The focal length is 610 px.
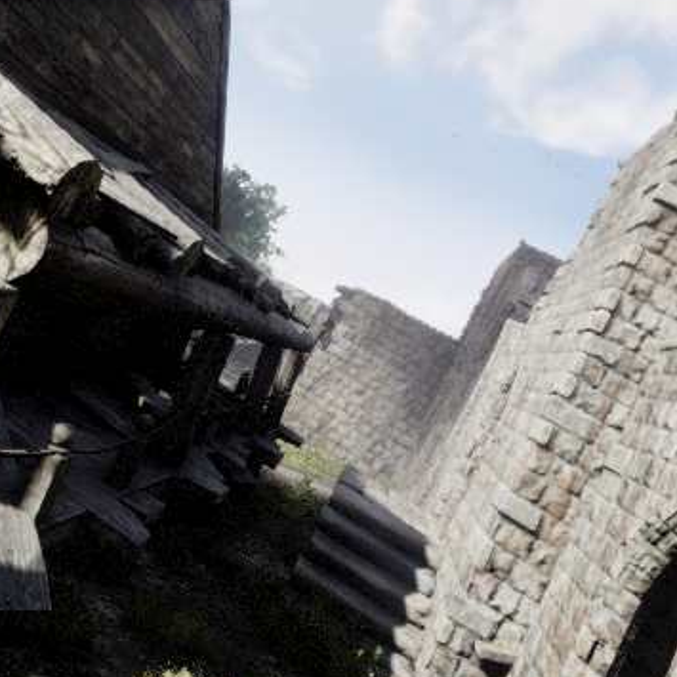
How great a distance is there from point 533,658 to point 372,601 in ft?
9.23

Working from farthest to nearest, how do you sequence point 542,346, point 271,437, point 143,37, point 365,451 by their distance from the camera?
1. point 365,451
2. point 271,437
3. point 542,346
4. point 143,37

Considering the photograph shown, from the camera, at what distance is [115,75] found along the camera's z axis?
293 inches

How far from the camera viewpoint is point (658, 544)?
760cm

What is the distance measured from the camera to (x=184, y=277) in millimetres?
6413

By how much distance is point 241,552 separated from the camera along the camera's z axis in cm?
1212

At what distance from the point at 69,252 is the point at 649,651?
1004 centimetres

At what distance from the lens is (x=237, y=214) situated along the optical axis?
32.9 metres

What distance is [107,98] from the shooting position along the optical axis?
7562mm

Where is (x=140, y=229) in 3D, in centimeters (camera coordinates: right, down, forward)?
(-171, -96, 529)

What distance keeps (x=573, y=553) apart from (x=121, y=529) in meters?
6.72

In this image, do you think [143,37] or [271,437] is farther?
[271,437]

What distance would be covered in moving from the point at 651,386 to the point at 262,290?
6.28 metres

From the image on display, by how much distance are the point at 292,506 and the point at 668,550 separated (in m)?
10.5

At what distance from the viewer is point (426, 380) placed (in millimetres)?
24425

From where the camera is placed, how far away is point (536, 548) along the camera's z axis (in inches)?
392

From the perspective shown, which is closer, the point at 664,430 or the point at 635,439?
the point at 664,430

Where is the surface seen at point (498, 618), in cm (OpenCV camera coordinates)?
(247, 418, 996)

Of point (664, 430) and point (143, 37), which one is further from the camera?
point (664, 430)

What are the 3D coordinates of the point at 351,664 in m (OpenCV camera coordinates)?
(0.19, 3.95, 8.30)

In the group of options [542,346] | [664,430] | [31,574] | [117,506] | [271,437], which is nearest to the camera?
[31,574]

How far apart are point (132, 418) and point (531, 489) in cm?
623

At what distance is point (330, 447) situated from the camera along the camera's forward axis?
2468 centimetres
